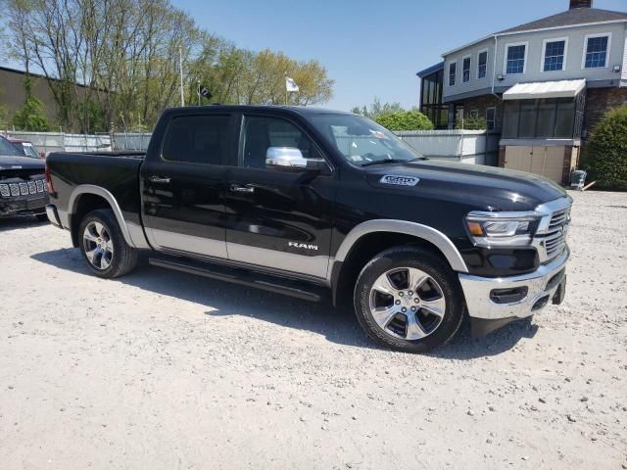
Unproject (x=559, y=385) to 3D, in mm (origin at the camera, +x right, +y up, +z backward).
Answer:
(1704, -1040, -3400)

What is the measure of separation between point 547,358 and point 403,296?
1.20 meters

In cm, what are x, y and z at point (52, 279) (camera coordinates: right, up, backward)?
(-305, -52, -574)

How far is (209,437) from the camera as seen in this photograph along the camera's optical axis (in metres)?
2.81

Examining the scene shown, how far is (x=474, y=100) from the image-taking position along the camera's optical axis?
29453mm

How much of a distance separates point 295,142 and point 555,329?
2.81 meters

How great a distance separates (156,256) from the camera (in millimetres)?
5281

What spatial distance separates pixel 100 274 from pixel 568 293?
17.2 ft

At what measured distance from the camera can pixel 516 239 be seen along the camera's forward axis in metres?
3.43

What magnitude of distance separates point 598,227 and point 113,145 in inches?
992

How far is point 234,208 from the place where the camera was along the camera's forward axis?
4.48 m

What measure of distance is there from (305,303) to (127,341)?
1734mm

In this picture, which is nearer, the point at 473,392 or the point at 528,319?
the point at 473,392

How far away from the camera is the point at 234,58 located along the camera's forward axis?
4578cm

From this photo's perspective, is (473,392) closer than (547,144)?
Yes

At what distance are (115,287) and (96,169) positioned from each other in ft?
4.39

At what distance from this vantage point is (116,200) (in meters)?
5.41

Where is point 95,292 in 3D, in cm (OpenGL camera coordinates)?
(-234, -61, -527)

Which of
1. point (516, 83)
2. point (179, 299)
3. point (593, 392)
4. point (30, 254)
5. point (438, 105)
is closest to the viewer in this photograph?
point (593, 392)

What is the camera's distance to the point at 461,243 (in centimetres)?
348

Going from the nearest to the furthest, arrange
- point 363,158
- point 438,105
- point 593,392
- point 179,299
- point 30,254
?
point 593,392 → point 363,158 → point 179,299 → point 30,254 → point 438,105

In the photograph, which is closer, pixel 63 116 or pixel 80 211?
pixel 80 211

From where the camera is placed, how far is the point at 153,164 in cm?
507
